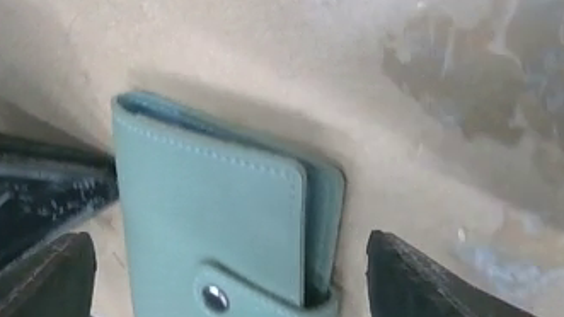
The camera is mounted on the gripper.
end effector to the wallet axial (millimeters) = 31
